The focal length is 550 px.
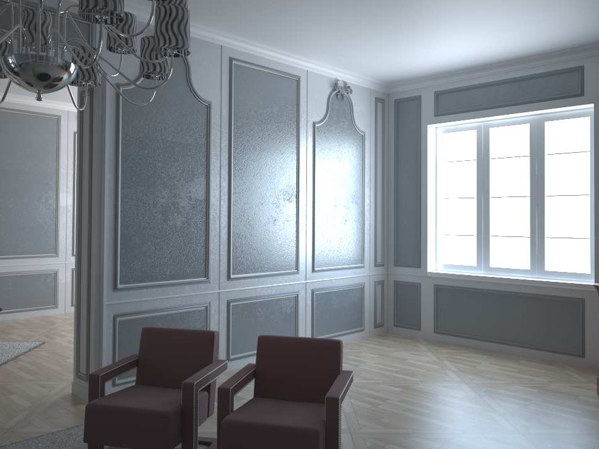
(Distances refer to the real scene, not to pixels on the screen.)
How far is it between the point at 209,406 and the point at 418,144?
12.7ft

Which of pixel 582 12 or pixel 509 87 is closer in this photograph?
pixel 582 12

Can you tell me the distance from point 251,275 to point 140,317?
106 centimetres

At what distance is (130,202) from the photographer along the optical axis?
153 inches

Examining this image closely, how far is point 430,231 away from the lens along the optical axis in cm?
589

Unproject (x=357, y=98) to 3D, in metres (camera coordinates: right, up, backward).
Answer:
(0.60, 1.32, -5.76)

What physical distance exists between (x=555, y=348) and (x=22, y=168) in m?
6.26

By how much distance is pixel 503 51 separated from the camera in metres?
4.87

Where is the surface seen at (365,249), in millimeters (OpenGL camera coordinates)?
(705, -261, -5890)

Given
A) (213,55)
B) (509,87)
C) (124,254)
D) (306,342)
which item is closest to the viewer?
(306,342)

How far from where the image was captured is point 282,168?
16.3ft

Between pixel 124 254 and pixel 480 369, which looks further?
pixel 480 369

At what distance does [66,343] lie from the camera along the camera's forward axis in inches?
217

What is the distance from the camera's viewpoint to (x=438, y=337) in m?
5.75

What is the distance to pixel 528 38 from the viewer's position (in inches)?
179

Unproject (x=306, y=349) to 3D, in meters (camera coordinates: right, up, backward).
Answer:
(0.03, -0.64, -2.87)

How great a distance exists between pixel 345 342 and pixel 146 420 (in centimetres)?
333

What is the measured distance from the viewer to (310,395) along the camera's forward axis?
2820 millimetres

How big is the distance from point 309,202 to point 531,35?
2.35 metres

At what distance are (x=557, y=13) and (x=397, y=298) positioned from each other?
10.7 ft

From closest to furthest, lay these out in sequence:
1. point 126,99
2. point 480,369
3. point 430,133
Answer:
point 126,99 → point 480,369 → point 430,133

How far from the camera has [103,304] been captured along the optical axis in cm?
375

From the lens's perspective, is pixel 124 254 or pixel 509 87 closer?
pixel 124 254
